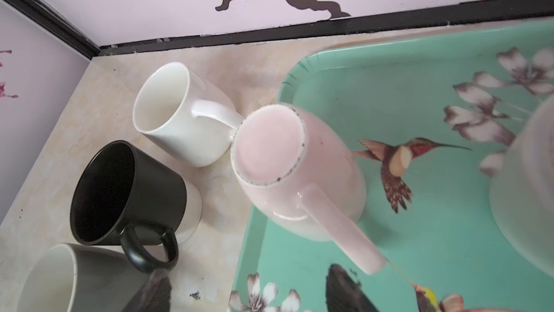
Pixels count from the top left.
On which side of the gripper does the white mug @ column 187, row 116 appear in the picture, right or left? Left.
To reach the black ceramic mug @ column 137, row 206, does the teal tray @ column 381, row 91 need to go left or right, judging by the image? Left.
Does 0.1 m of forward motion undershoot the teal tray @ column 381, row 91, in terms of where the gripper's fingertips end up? Yes.
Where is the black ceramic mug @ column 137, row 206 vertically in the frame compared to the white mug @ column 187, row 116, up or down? Down.
